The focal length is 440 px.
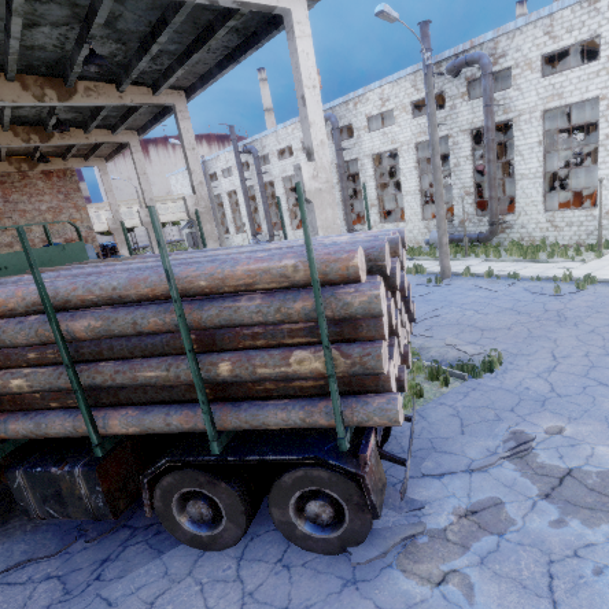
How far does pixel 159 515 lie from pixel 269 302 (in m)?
3.44

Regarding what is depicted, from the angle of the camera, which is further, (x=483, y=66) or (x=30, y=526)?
(x=483, y=66)

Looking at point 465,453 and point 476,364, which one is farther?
point 476,364

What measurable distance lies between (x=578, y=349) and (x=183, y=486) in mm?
8844

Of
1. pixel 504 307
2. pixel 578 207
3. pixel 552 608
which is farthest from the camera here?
pixel 578 207

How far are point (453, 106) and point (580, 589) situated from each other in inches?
1095

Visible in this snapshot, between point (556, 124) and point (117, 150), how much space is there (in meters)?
35.4

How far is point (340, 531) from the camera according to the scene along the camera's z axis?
16.3 feet

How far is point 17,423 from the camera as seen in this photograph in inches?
221

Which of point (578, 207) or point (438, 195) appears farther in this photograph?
point (578, 207)

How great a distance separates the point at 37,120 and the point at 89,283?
15934 millimetres

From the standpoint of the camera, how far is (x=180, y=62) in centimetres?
1212

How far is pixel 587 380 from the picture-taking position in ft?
26.0

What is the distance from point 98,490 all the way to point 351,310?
399 cm

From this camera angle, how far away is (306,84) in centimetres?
911

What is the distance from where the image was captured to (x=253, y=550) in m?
5.49

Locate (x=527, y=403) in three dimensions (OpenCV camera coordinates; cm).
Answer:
(413, 185, 755)

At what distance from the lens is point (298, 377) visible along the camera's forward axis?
4.36 metres

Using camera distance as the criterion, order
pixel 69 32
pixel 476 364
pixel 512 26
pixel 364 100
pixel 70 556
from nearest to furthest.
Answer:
pixel 70 556
pixel 476 364
pixel 69 32
pixel 512 26
pixel 364 100

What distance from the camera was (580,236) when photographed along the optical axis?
21.8m

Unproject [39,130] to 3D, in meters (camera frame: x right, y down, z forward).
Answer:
(-9.68, -6.33, 18.16)

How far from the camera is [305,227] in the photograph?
3836 millimetres

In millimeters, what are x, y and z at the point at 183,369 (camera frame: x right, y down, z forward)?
(-1227, 696, 4700)
